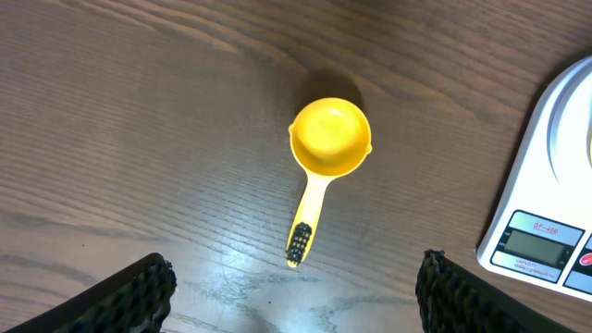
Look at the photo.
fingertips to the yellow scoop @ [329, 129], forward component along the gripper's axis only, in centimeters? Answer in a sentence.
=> In the pointing direction, the distance still to close between the jaws and the yellow scoop @ [329, 129] is 18.4 cm.
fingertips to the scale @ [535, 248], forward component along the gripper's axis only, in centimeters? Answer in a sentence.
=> In the pointing direction, the distance still to close between the jaws and the scale @ [535, 248] is 13.8 cm.
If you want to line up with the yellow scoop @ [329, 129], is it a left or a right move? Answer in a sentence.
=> Measured against the claw, the yellow scoop @ [329, 129] lies right.
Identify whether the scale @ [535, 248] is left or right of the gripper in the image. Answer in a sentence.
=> Relative to the end effector, the scale @ [535, 248] falls on the right.
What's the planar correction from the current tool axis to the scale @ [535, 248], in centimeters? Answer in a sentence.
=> The sideways and vertical offset from the gripper's axis to the scale @ [535, 248] is 21.3 cm right and 11.1 cm down.
